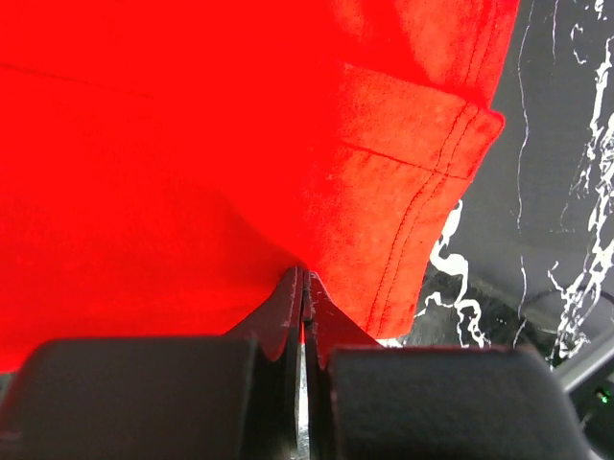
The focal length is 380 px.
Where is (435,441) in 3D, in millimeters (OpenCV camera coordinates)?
(10, 16, 29)

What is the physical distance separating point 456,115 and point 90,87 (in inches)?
5.09

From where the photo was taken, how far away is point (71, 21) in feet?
0.303

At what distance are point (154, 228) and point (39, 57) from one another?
0.174 feet

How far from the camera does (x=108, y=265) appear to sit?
0.381 feet

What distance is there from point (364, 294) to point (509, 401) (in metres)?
0.137

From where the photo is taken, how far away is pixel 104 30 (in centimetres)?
9.5

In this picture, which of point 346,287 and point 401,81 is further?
point 346,287

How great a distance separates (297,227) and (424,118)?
0.215 feet

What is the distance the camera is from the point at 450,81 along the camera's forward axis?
0.486 feet

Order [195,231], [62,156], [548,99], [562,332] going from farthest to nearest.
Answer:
[562,332] → [548,99] → [195,231] → [62,156]

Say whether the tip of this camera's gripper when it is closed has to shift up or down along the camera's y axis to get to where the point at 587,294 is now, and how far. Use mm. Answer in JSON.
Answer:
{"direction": "down", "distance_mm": 29}

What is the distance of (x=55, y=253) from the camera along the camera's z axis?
108 millimetres

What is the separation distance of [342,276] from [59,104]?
114mm

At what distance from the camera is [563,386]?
1.089 feet

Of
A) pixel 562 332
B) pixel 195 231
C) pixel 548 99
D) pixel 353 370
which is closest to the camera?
pixel 353 370

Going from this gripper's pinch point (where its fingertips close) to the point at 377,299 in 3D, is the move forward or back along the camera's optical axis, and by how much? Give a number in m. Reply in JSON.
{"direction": "forward", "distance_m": 0.022}

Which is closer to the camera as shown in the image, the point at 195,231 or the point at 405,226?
the point at 195,231

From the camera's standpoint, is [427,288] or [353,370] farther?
[427,288]

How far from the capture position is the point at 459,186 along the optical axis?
6.56 inches

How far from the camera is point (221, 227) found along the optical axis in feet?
0.419

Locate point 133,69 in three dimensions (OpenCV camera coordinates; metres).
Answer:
(-0.048, -0.045, 0.101)

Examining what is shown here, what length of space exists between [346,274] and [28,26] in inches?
5.05

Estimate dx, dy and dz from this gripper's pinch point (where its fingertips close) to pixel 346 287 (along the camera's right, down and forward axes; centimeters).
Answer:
(1.8, 0.4, 1.2)

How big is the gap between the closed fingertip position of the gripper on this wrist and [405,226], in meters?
0.051

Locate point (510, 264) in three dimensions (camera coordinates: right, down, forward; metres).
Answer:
(0.123, 0.019, 0.225)

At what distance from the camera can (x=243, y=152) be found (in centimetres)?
12.3
